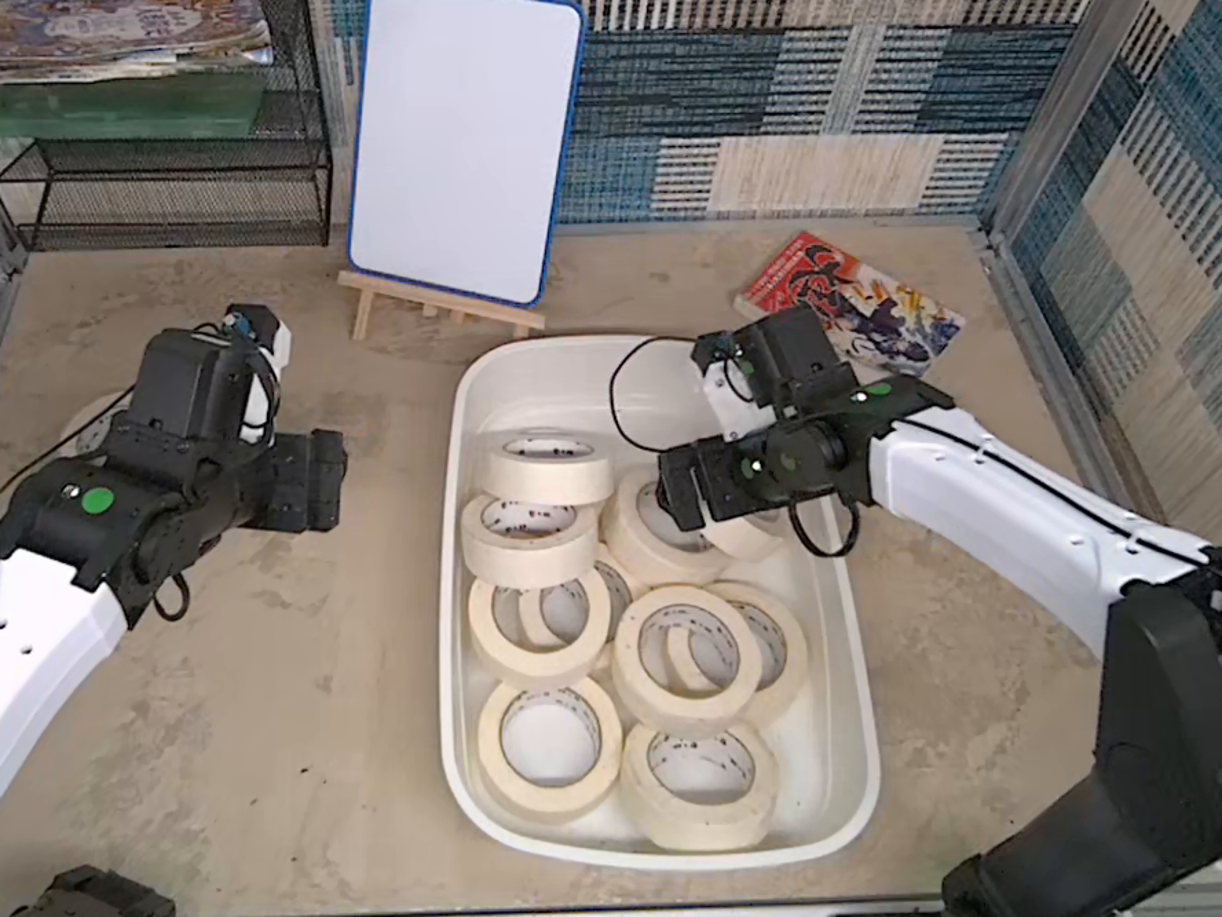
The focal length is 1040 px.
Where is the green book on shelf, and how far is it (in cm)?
(226, 105), 102.0 cm
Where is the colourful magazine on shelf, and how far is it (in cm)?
(88, 28), 87.0 cm
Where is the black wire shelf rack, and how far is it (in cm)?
(119, 95), 102.1 cm
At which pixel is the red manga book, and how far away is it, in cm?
(888, 328), 112.1 cm
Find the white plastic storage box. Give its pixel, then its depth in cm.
(618, 683), 83.8 cm
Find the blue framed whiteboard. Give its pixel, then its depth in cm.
(475, 92), 97.0 cm
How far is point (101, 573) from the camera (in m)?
0.494
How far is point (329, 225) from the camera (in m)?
1.144
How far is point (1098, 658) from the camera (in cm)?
47.9
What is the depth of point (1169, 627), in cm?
45.5
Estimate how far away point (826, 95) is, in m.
1.154
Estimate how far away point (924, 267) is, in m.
1.212
